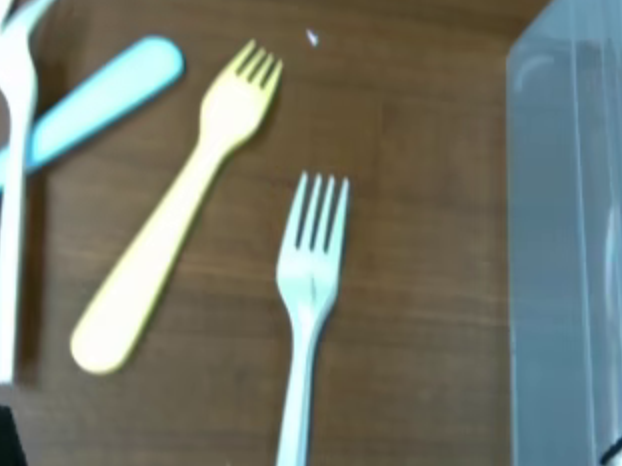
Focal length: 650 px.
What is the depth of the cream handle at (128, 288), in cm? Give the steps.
True span: about 10.5 cm
Edge pixels: (87, 371), (202, 142)
Span in the image = sqrt((202 - 87)^2 + (371 - 142)^2) = 256 px
Depth = focal length * true span / span in the image = 650 * 10.5 / 256 = 26.7 cm
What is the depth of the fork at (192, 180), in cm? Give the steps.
True span: about 16.0 cm
Edge pixels: (86, 370), (265, 51)
Span in the image = sqrt((265 - 86)^2 + (370 - 51)^2) = 366 px
Depth = focal length * true span / span in the image = 650 * 16.0 / 366 = 28.4 cm
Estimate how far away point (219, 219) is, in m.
0.279
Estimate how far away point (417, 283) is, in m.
0.291
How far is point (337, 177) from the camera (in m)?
0.297
